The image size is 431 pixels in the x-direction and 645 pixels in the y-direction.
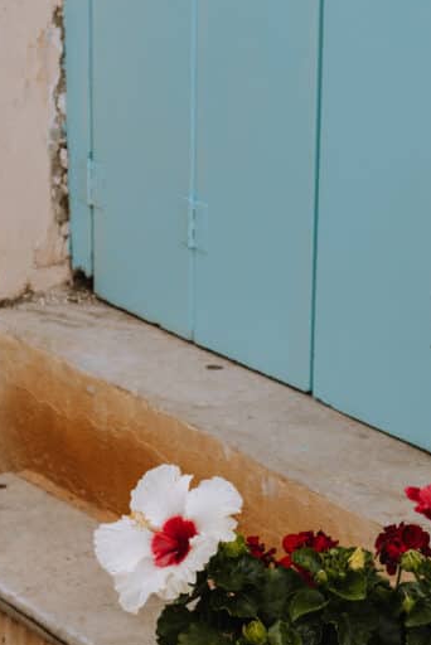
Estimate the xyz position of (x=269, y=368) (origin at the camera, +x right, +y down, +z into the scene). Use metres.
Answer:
(0.12, 0.10, 4.57)

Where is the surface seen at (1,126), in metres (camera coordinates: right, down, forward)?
(-0.52, -0.47, 5.02)

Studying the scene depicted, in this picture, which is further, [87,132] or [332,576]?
[87,132]

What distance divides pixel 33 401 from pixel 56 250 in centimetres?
46

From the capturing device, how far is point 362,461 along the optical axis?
4.15 metres

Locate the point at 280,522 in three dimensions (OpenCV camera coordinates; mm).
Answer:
(131, 404, 4148)

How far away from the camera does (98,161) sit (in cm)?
501

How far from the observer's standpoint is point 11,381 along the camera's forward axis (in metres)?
4.95

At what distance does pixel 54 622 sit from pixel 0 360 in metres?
1.00

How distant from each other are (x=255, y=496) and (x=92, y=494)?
657 mm

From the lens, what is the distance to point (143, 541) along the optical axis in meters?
2.98

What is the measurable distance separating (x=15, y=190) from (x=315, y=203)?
1.01 meters

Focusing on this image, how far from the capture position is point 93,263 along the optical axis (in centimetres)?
511

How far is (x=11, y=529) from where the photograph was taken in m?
4.58

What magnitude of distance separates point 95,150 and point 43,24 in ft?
1.07

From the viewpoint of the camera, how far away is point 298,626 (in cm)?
292

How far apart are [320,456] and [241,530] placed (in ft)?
0.81

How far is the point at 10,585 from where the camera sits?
4302mm

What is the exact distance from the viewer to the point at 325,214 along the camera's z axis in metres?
4.33
